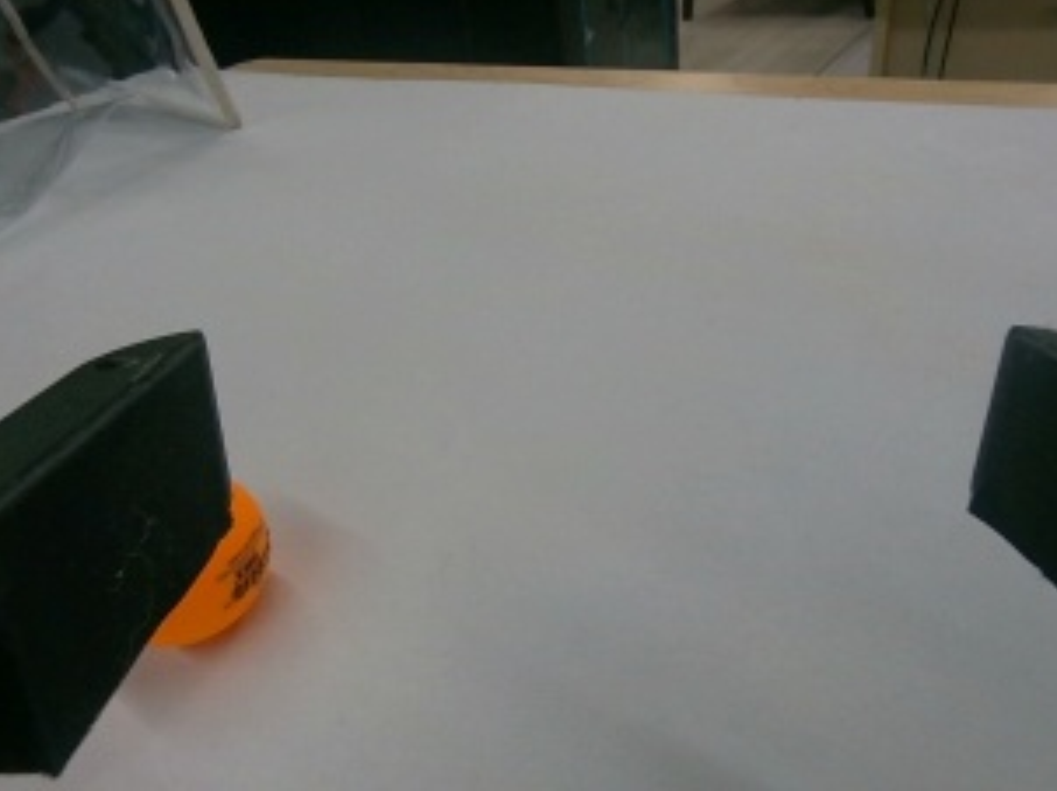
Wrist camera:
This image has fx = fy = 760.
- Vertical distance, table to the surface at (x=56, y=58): 5.0 centimeters
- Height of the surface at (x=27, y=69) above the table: 4.7 centimeters
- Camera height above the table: 14.6 centimeters
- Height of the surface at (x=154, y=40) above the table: 4.7 centimeters
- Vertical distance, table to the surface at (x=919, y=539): 0.0 centimeters
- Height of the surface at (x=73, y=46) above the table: 5.4 centimeters
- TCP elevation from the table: 7.1 centimeters
